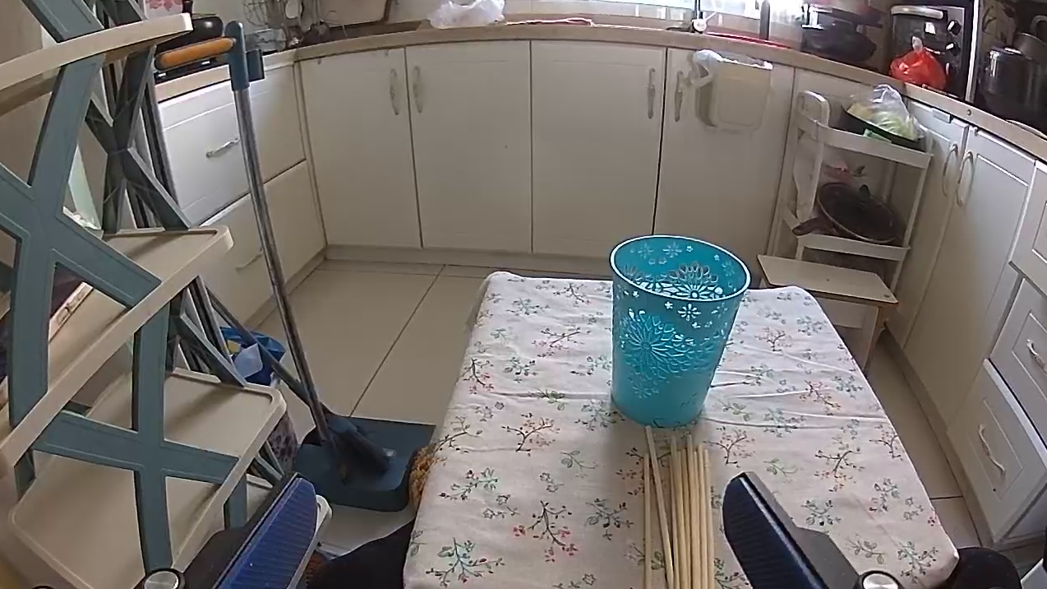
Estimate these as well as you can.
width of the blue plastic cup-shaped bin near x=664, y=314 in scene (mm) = 108
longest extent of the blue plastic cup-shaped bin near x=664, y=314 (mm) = 193
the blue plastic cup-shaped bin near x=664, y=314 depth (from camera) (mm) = 411
